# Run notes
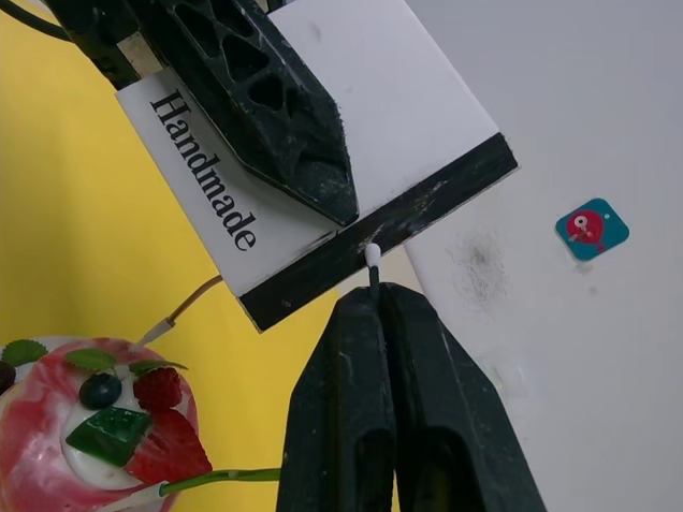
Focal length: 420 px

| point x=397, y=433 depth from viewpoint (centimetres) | 6.3 |
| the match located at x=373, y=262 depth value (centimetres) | 10.8 |
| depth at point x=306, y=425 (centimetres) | 6.1 |
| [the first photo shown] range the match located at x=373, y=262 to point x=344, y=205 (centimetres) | 1.6 |
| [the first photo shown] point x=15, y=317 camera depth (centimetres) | 22.4 |
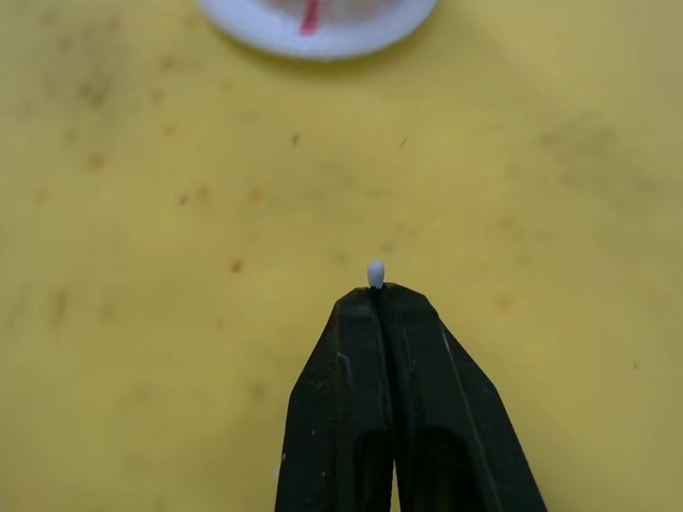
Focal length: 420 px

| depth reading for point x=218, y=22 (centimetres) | 18.1 |
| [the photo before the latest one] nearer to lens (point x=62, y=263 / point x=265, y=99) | point x=265, y=99 |
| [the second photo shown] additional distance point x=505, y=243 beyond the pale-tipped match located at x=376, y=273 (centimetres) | 5.7 |
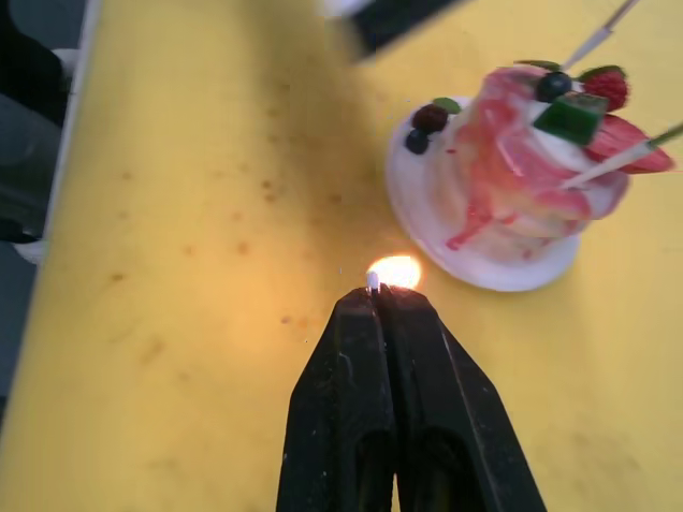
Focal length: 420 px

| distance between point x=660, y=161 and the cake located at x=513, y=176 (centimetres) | 5.4 |
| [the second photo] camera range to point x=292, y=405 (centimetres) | 6.5 |
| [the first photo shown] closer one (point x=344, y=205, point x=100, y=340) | point x=344, y=205 |
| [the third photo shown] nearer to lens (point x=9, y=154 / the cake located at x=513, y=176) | cake located at x=513, y=176 |
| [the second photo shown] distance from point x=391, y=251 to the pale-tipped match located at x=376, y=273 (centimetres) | 5.2 |
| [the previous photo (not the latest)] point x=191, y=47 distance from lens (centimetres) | 18.8 |
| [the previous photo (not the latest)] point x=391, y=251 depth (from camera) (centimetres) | 16.4 |
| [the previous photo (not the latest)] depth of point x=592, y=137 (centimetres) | 19.4 |
